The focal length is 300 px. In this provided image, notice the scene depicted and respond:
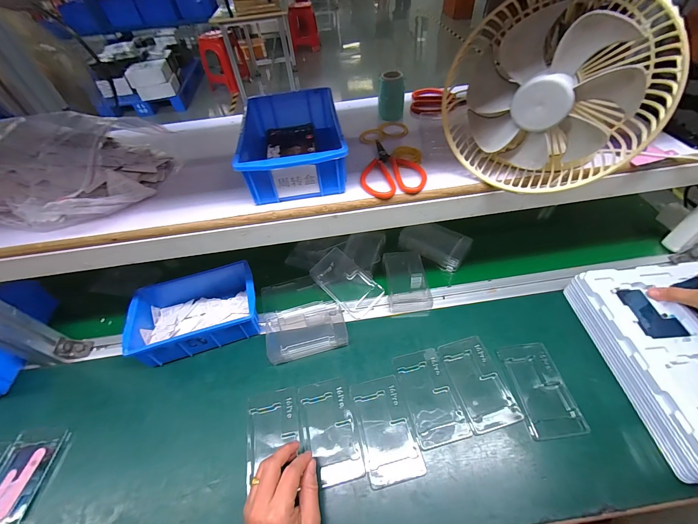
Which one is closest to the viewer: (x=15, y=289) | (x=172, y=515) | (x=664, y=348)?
(x=172, y=515)

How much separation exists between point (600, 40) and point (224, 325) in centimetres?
56.1

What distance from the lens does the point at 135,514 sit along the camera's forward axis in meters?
0.375

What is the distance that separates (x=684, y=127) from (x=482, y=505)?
1.892 ft

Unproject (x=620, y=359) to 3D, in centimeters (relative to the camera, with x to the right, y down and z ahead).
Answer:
(39.3, 14.1, 43.2)

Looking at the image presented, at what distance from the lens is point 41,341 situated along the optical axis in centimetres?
47.2

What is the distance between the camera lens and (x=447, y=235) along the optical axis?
60.9 cm

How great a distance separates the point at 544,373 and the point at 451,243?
265 mm

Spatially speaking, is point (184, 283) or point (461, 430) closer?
point (461, 430)

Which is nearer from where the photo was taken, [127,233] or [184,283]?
[127,233]

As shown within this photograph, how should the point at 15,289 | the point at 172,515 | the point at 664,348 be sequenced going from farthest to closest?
the point at 15,289, the point at 664,348, the point at 172,515

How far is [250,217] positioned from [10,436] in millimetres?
481

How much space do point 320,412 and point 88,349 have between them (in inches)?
17.13

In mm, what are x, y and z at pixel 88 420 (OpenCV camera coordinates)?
(-396, 241, 453)

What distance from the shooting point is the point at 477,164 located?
39.8 centimetres

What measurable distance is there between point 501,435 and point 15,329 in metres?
0.718

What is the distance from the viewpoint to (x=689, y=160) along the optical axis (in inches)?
15.22

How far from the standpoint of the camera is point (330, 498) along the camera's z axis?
14.78 inches

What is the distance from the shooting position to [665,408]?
1.227ft

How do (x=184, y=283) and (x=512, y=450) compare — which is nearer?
(x=512, y=450)

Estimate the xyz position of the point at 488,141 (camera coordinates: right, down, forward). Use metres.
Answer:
(0.171, -0.148, 0.366)

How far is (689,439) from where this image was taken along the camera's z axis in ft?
1.149

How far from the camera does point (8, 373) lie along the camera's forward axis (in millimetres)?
483
